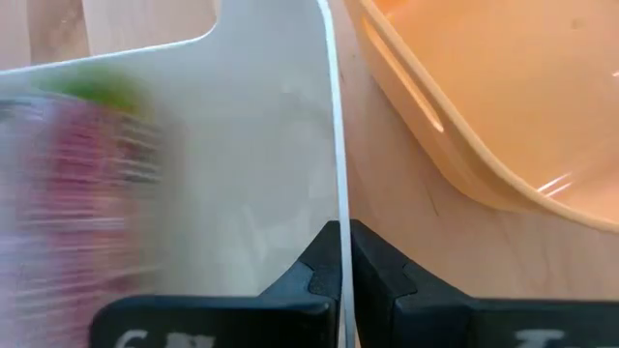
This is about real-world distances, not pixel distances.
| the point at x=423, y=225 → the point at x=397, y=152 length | 1.5 inches |
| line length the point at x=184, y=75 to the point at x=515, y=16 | 6.7 inches |
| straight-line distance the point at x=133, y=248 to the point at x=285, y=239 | 2.9 inches |
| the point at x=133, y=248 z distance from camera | 6.0 inches |
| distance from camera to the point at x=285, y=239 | 6.1 inches |
